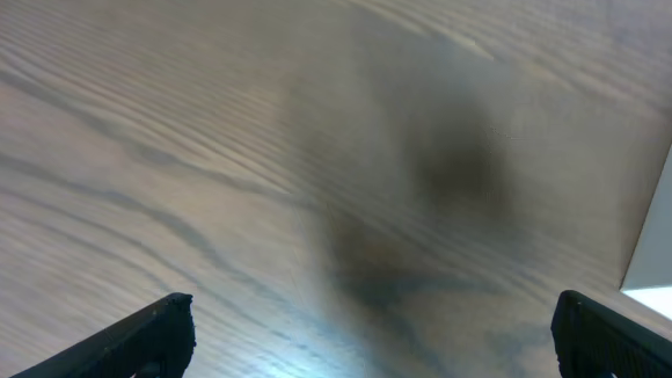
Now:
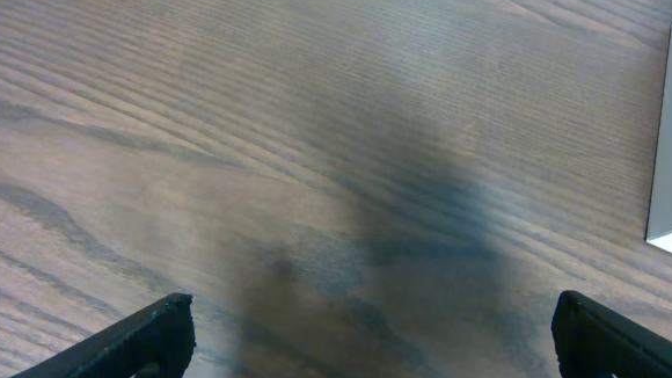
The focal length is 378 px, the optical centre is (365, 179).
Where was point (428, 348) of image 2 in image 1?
[441, 354]
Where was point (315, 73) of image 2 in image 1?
[373, 132]
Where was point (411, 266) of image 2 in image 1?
[435, 294]
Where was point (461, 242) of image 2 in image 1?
[474, 279]
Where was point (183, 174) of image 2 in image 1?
[275, 211]
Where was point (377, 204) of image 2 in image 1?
[413, 245]
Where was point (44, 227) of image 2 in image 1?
[184, 245]
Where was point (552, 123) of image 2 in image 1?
[560, 185]
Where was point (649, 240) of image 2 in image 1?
[623, 290]
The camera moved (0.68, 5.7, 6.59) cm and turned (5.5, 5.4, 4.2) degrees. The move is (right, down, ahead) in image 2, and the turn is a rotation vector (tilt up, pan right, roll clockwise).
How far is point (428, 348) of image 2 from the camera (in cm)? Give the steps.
Match in image 1: (441, 354)
Lens distortion: small
Corrected for the turn = (441, 354) rotated by (-5.5, -5.4, -4.2) degrees = (422, 392)
Shift in y = 392 - 348 = 44 px
Pixels from centre = 392 - 179 = 213 px
Depth = (focal length · move down - pixels from centre · move ahead) / shift = (378 · 5.7 - 213 · 6.59) / 44 = (2154.6 - 1403.67) / 44 = 750.93 / 44 = 17.1 cm
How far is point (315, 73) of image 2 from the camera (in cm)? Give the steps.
Match in image 1: (373, 132)
Lens distortion: small
Corrected for the turn = (373, 132) rotated by (-5.5, -5.4, -4.2) degrees = (335, 169)
Shift in y = 169 - 73 = 96 px
Pixels from centre = 169 - 179 = -10 px
Depth = (focal length · move down - pixels from centre · move ahead) / shift = (378 · 5.7 - (-10) · 6.59) / 96 = (2154.6 - (-65.9)) / 96 = 2220.5 / 96 = 23.1 cm
